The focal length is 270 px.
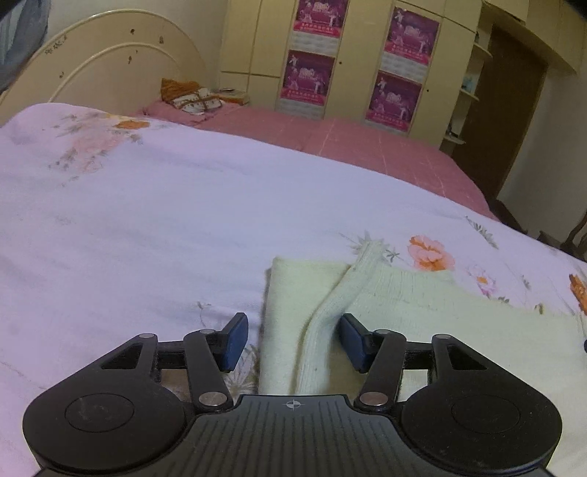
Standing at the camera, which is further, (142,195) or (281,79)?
(281,79)

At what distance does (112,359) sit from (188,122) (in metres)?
1.469

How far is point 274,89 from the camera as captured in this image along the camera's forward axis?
6.605 ft

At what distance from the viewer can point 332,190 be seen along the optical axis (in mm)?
287

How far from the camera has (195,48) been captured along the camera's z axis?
1.413 m

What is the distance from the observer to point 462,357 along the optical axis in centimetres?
7.9

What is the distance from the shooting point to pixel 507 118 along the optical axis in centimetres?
200.9

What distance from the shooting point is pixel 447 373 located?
6.7 cm

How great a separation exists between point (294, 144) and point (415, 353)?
126.8cm

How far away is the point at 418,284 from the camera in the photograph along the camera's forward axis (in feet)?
0.656

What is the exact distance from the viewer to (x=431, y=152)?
1587 millimetres

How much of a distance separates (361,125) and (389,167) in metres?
0.714

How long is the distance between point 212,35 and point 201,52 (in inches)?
8.73

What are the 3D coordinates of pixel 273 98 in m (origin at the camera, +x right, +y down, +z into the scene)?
(-0.179, -1.332, 2.064)

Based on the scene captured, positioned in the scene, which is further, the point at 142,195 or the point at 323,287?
the point at 142,195

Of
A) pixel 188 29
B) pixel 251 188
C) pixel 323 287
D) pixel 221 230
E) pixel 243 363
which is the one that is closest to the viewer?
pixel 243 363

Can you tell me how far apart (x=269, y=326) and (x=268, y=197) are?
143mm

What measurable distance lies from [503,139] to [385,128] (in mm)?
1550

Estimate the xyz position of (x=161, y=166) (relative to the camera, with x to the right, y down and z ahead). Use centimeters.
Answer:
(-14.3, -9.5, 25.9)

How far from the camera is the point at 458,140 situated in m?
2.151

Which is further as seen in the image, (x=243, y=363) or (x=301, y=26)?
(x=301, y=26)

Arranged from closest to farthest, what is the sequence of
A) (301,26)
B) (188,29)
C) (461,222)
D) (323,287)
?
(323,287), (461,222), (188,29), (301,26)

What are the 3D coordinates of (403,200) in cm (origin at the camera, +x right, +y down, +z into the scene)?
(13.0, -6.4, 30.5)
